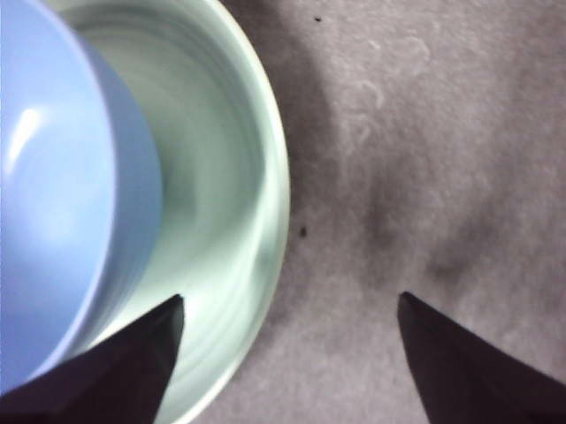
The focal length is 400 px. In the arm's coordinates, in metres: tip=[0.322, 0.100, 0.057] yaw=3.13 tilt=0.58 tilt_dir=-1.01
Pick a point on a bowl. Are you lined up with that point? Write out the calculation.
Bowl: at (81, 192)
Going straight down, the gripper lands at: (317, 297)
Offset right in the image ≈ -0.099 m
Offset up in the image ≈ 0.041 m
Image right, in the arm's axes = (cos(yaw), sin(yaw)) = (cos(3.13), sin(3.13)) = (-1.000, 0.012)
Image up, in the arm's axes = (-sin(yaw), cos(yaw)) = (-0.012, -1.000)
Move = offset right × image right + offset up × image up = -0.099 × (-1.000, 0.012) + 0.041 × (-0.012, -1.000) = (0.099, -0.042) m
New position = tip + move = (0.322, 0.100) + (0.099, -0.042) = (0.421, 0.058) m
Distance to move = √(0.099² + (-0.042)²) = 0.108 m
Lined up (within 0.02 m)? 0.108 ≥ 0.02, so no
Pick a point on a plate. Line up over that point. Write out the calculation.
Plate: at (187, 62)
Going straight down, the gripper lands at: (317, 297)
Offset right in the image ≈ -0.054 m
Offset up in the image ≈ 0.095 m
Image right, in the arm's axes = (cos(yaw), sin(yaw)) = (cos(3.13), sin(3.13)) = (-1.000, 0.012)
Image up, in the arm's axes = (-sin(yaw), cos(yaw)) = (-0.012, -1.000)
Move = offset right × image right + offset up × image up = -0.054 × (-1.000, 0.012) + 0.095 × (-0.012, -1.000) = (0.053, -0.096) m
New position = tip + move = (0.322, 0.100) + (0.053, -0.096) = (0.375, 0.004) m
Distance to move = √(0.053² + (-0.096)²) = 0.110 m
Lined up before moving (within 0.02 m)? 0.110 ≥ 0.02, so no
